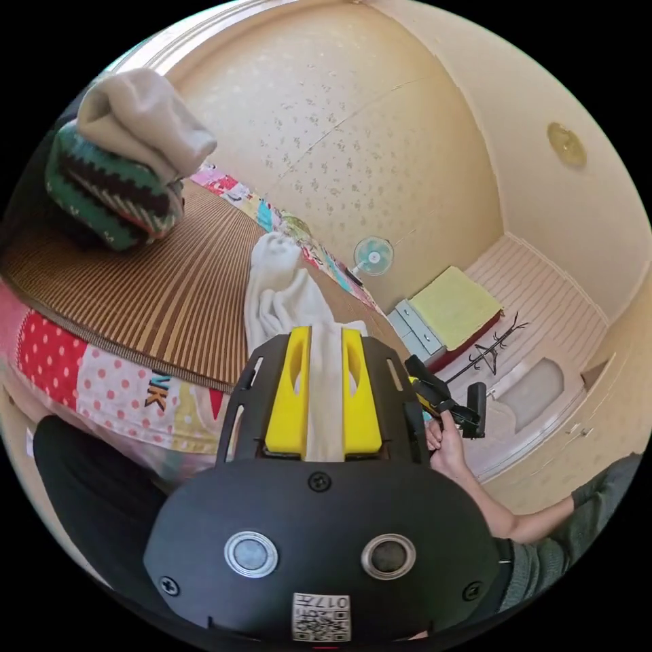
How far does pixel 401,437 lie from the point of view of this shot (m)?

That's 0.063 m.

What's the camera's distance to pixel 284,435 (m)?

Looks like 0.065 m.

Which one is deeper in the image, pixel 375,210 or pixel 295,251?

Pixel 375,210, it's more distant.

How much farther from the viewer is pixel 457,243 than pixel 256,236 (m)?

1.395 m behind.

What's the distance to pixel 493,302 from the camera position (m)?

That's 1.832 m.

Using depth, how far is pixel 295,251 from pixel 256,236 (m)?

Approximately 0.226 m.

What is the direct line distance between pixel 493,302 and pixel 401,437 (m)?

~2.729 m

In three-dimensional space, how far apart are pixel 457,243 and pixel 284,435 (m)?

It comes to 2.972 m.

